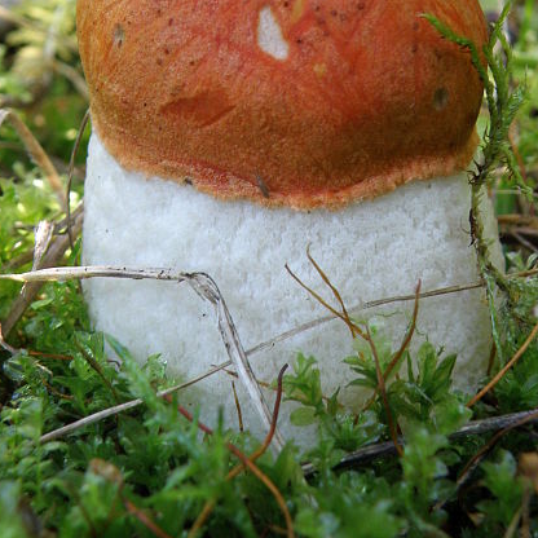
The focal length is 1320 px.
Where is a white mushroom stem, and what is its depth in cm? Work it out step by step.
Position in the image: (270, 292)
Edges: (84, 261), (484, 289)
Span in pixels = sqrt((484 - 84)^2 + (289 - 261)^2) = 401 px
Physical span ≈ 5.5 cm
Distance from the camera = focal length * physical span / span in pixels = 1320 * 5.5 / 401 = 18.1 cm
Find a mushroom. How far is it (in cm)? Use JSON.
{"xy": [279, 113], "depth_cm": 17.3}
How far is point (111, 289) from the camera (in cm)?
19.1
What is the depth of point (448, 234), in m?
0.184
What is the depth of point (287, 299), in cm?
18.0
